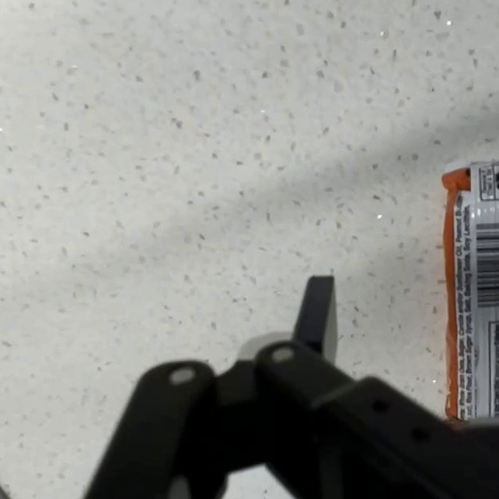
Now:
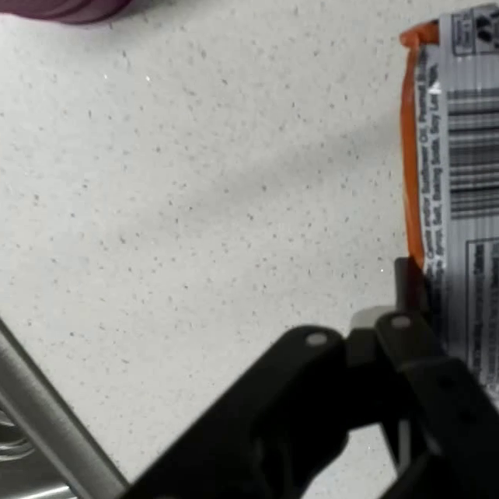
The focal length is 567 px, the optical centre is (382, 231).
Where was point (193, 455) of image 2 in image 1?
on the gripper
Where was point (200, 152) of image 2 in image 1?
[96, 11]
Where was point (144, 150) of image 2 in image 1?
[10, 5]
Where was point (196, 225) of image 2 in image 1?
[95, 135]
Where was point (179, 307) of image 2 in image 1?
[77, 265]
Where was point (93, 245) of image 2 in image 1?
out of view
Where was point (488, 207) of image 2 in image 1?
moved
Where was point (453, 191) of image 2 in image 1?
moved
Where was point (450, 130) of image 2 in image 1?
moved
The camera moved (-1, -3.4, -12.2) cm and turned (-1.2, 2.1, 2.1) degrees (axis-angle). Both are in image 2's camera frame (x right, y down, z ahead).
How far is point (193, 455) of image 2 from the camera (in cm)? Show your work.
Same point in image 1: it moves with the camera, so can't triangulate
Depth by eye ~ 8.7 cm
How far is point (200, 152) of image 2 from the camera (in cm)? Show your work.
Same point in image 1: (96, 11)
Lens distortion: small
With the camera's turn undone = (96, 11) rotated by (1.2, -2.1, -2.1) degrees = (59, 4)
Shift in y = 4 - 152 = -148 px
Pixels from centre = 4 - 231 = -227 px
Depth = (focal length * move down - pixels from centre * move ahead) / shift = (567 * (-3.4) - (-227) * (-12.2)) / (-148) = (-1927.8 - 2769.4) / (-148) = -4697.2 / (-148) = 31.7 cm
